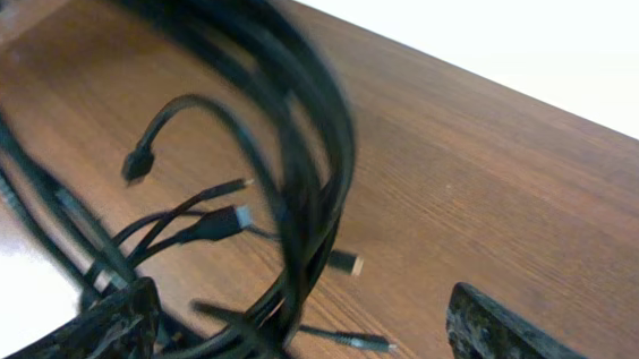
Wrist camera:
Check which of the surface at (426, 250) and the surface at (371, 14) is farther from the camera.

surface at (371, 14)

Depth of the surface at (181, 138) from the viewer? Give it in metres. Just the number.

0.570

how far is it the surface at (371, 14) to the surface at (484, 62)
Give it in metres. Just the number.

0.200

